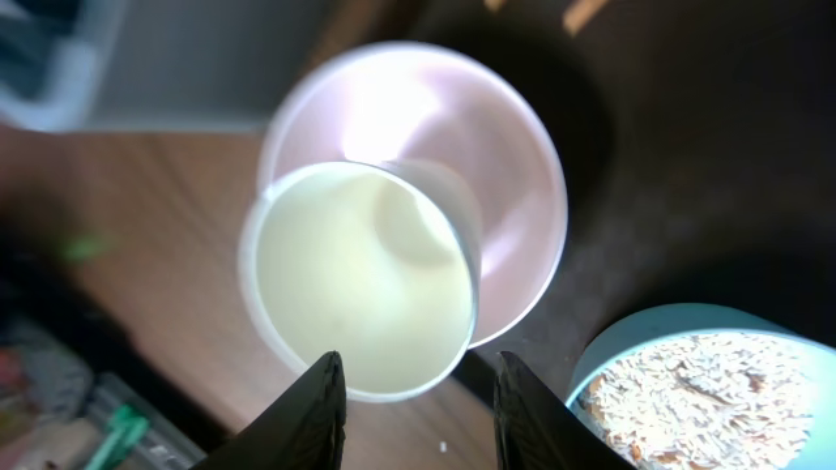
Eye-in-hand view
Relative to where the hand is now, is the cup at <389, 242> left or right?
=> left
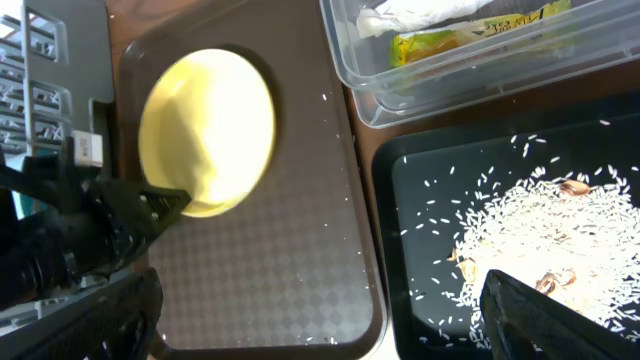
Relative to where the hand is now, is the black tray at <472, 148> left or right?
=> right
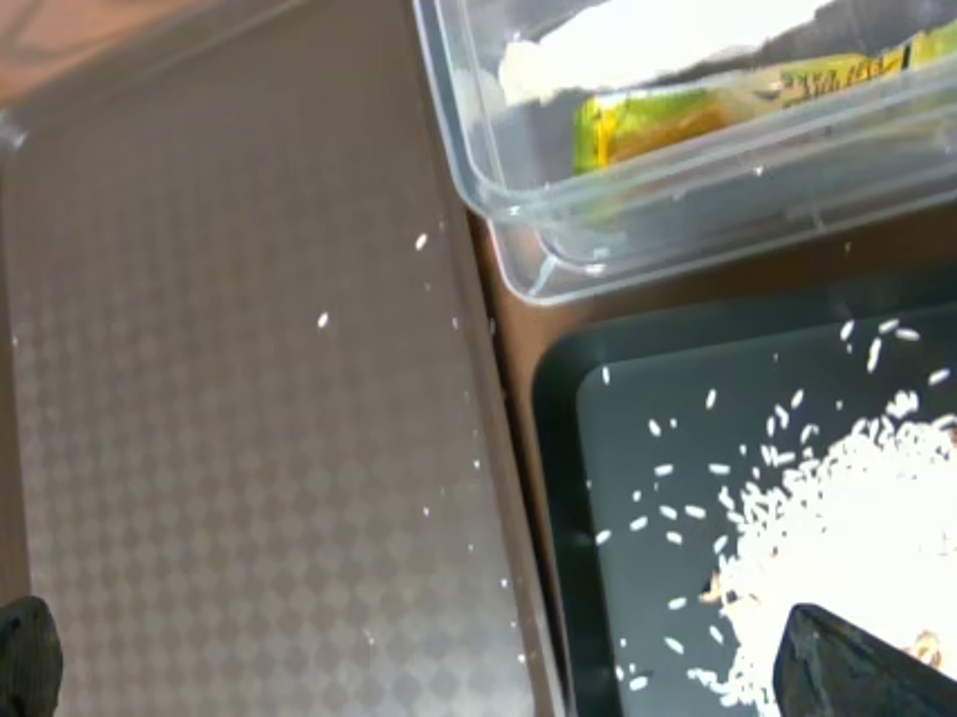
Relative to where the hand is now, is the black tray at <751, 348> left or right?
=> right
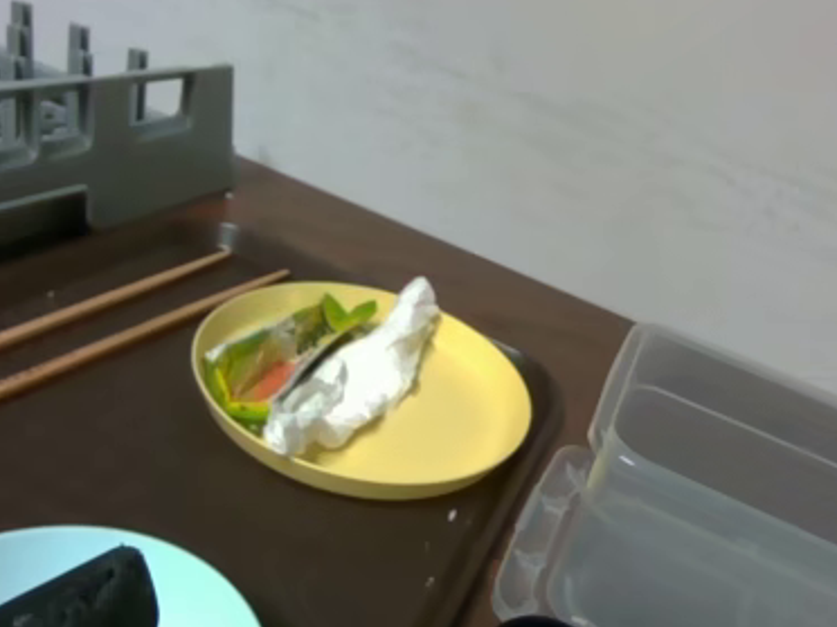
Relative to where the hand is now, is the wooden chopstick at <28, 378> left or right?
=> left
